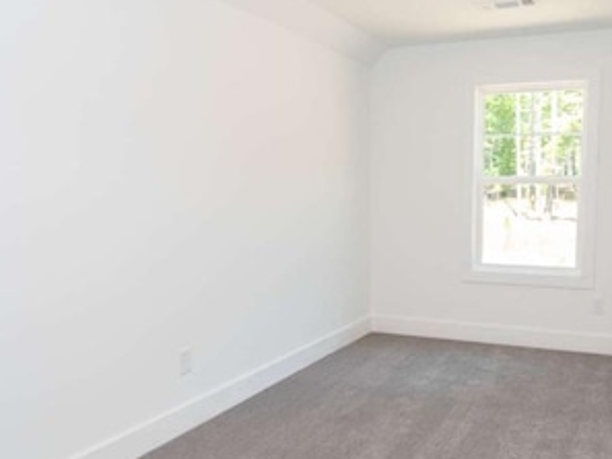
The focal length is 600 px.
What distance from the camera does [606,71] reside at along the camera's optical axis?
413cm

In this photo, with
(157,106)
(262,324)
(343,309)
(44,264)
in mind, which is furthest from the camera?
(343,309)

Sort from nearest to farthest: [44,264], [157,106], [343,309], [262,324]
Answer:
[44,264]
[157,106]
[262,324]
[343,309]

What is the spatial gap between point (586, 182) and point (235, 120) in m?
2.59

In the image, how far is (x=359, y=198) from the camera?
496 cm

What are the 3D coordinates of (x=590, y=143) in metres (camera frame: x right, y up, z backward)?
(2.12, 0.65, -4.20)

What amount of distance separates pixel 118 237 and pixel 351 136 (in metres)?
2.35

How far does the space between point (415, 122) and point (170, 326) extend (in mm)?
2689

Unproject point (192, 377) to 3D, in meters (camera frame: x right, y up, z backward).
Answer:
(-0.56, -0.78, -3.33)

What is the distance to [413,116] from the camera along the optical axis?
490 centimetres

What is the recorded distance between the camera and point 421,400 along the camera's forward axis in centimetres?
352

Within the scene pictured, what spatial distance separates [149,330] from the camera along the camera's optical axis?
10.0 feet

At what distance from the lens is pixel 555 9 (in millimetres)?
3650

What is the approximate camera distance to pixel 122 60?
2.88 meters

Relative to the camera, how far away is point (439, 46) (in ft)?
15.5

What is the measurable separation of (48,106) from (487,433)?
250cm

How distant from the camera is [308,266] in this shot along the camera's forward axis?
14.1ft

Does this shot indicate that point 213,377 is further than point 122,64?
Yes

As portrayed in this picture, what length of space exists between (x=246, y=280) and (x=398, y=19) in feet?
6.62

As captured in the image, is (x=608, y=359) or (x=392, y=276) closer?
(x=608, y=359)

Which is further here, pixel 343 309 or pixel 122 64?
pixel 343 309

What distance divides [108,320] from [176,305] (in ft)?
1.36

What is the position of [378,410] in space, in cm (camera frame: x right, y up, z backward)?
(43, -103, -340)
